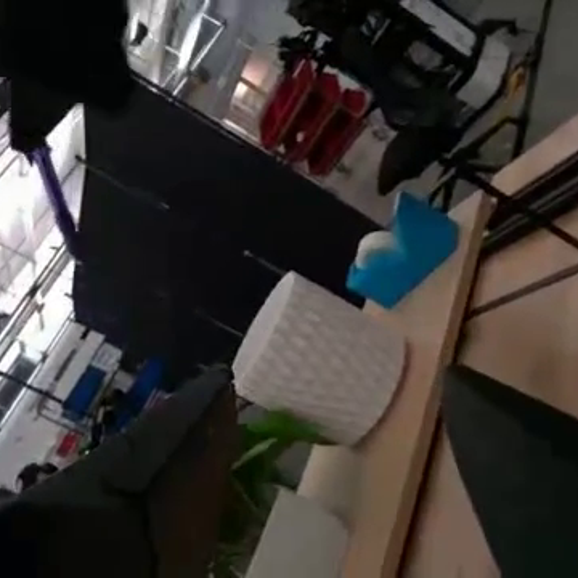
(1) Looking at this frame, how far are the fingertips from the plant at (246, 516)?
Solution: Around 13.3 inches.
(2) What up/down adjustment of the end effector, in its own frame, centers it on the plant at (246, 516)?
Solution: 9.8 inches down.
